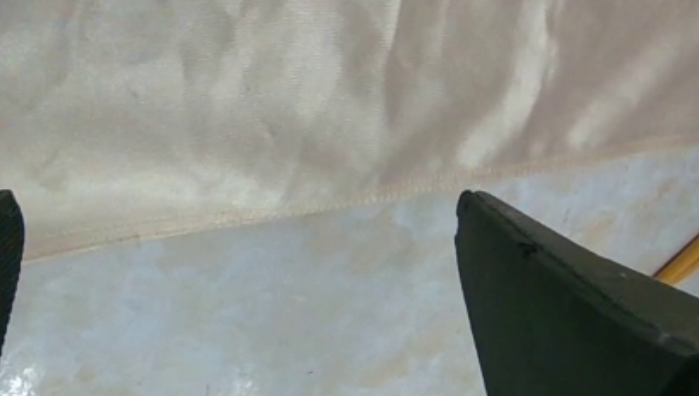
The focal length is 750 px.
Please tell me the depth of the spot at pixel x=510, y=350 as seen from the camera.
about 12.7 centimetres
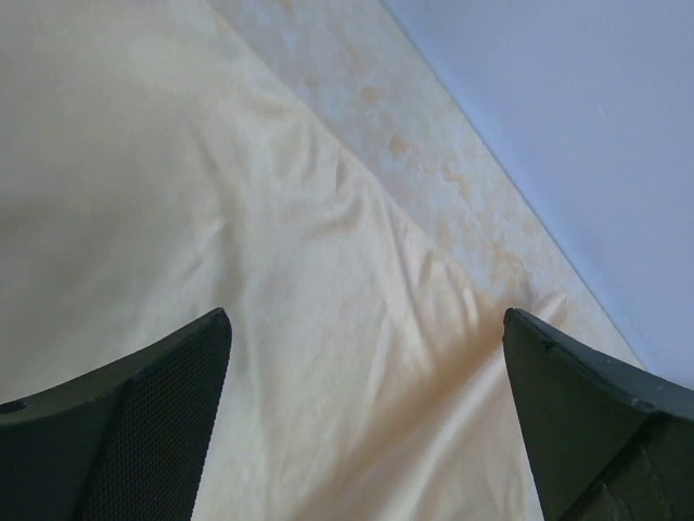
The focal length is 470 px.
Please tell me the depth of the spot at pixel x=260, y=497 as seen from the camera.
about 20.8 centimetres
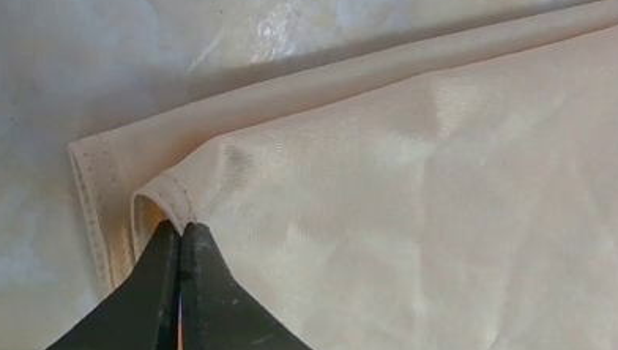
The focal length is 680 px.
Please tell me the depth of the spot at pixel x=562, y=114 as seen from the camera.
about 21.3 centimetres
